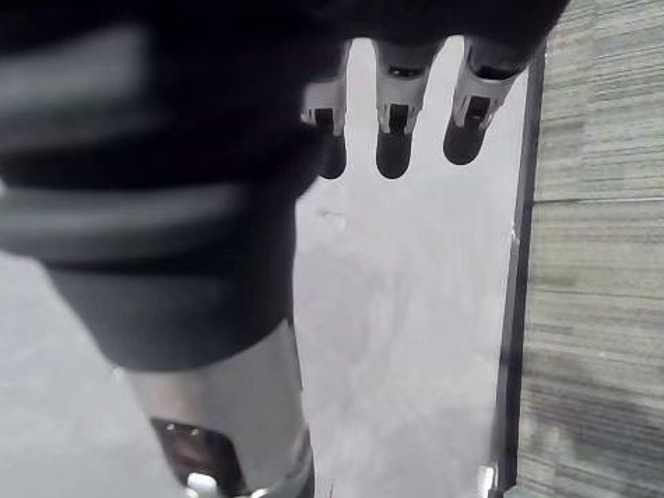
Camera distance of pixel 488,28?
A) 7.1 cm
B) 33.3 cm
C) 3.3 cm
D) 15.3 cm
A) 7.1 cm
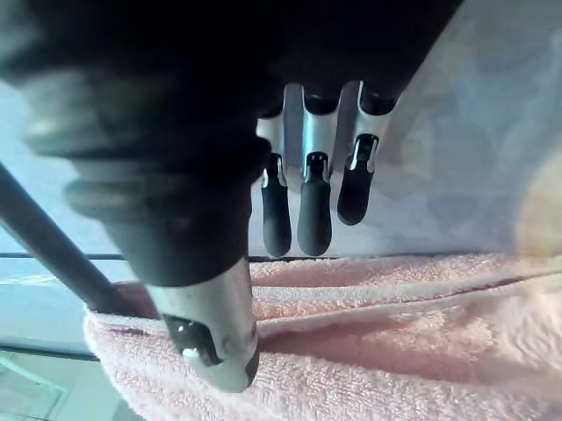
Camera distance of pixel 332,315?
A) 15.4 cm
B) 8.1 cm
A) 15.4 cm
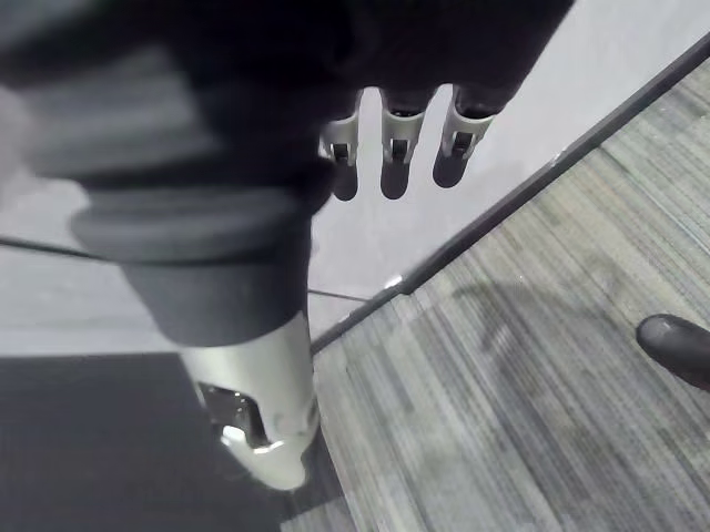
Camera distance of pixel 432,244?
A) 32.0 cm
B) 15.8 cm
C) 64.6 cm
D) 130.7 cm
C) 64.6 cm
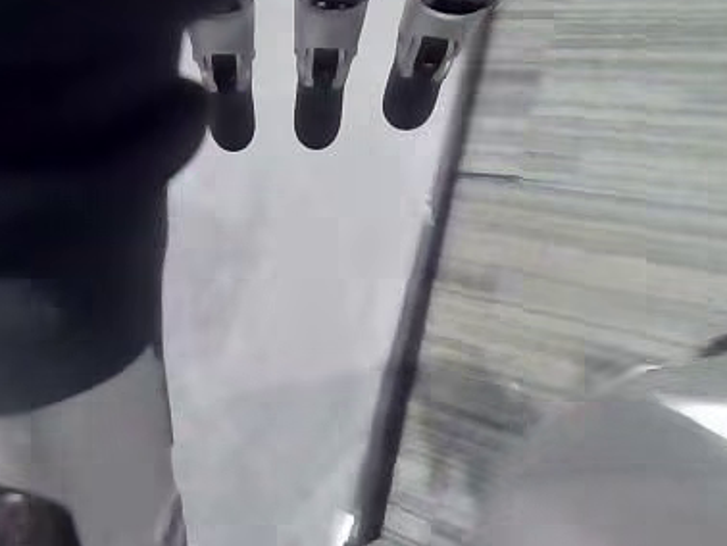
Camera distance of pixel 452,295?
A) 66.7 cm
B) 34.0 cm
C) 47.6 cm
A) 66.7 cm
